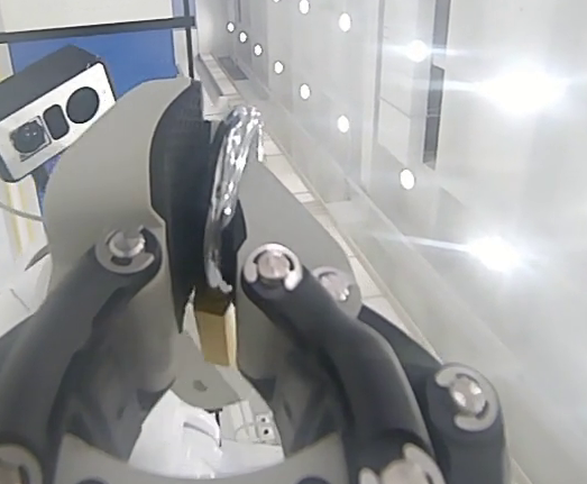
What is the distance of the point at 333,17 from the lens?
6.67 m

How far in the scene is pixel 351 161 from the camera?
23.691 ft

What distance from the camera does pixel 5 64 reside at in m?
2.67

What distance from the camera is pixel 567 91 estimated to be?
3.83 metres

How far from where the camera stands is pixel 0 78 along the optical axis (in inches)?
106.43

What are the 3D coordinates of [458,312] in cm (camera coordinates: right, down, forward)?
(154.6, 64.2, 551.9)

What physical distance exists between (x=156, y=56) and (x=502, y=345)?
382.7cm

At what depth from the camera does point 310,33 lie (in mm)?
7203

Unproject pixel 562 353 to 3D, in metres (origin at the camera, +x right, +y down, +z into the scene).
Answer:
(1.973, 0.796, 4.408)

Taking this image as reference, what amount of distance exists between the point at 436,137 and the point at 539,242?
1669 mm

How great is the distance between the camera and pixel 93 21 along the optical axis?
2.65 metres

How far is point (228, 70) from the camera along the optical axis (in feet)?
26.28

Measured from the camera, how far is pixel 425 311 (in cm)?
599.0

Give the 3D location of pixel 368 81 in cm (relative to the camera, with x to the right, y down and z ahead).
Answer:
(92.6, -193.1, 644.6)

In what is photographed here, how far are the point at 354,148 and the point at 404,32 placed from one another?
74.08 inches
